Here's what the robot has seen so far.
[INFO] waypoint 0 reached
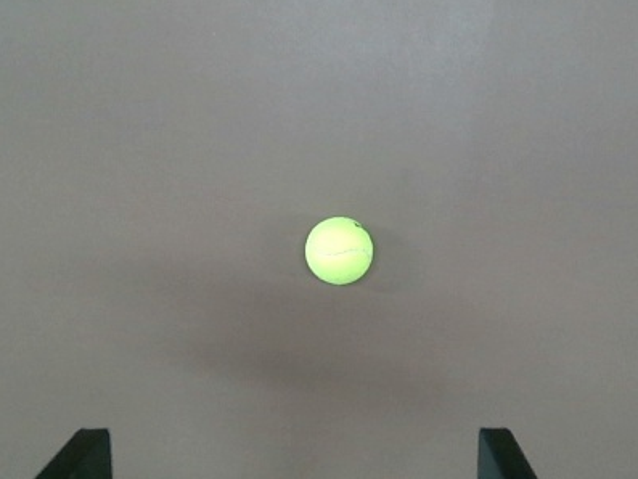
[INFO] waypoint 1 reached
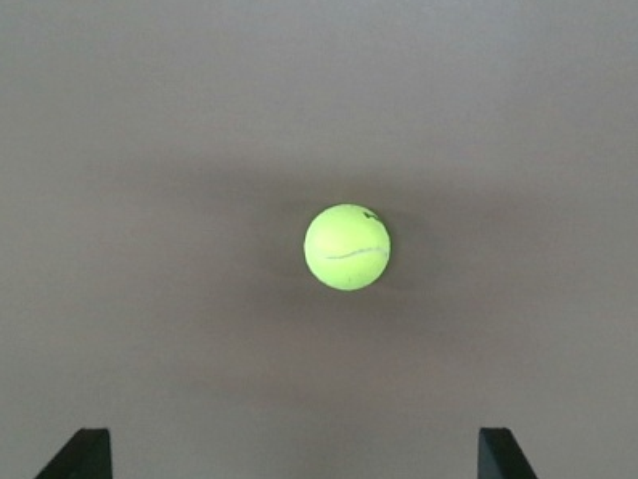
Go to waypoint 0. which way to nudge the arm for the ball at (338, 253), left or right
right
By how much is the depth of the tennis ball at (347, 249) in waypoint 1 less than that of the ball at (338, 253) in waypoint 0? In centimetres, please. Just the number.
13.0
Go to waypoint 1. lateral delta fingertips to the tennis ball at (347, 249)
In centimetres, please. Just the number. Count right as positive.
1.9
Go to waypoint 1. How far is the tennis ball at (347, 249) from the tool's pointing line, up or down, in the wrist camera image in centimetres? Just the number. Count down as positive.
-0.1
